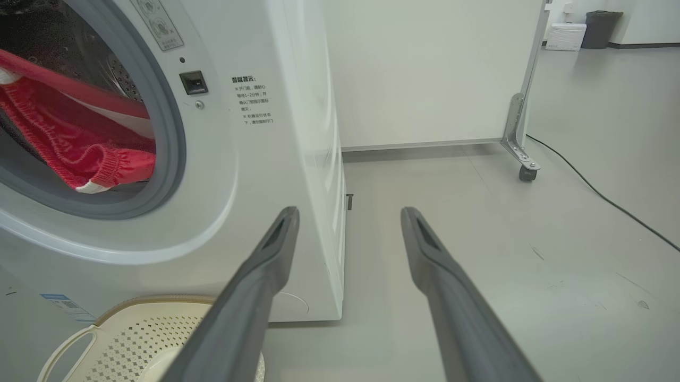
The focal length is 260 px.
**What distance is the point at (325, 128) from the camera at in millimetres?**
about 454 mm

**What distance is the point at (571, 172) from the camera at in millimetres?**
about 757 mm

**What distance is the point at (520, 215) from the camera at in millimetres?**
about 647 mm

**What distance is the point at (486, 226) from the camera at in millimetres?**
about 632 mm

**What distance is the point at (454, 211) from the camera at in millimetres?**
about 691 mm

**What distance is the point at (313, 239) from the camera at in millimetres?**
about 339 mm

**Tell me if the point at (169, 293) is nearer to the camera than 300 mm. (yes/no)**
no

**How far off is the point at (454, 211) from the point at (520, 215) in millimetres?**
about 158 mm

